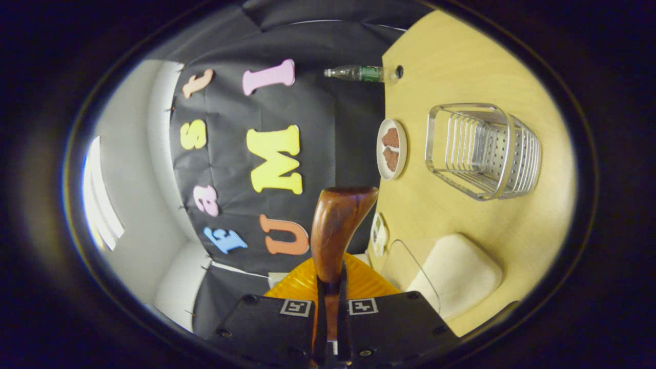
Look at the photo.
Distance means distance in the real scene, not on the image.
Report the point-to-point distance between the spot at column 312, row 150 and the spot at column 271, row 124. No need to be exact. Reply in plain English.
roughly 0.24 metres

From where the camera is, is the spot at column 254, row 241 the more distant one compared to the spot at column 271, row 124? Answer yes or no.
yes

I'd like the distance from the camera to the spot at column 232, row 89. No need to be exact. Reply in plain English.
Its depth is about 0.59 metres.

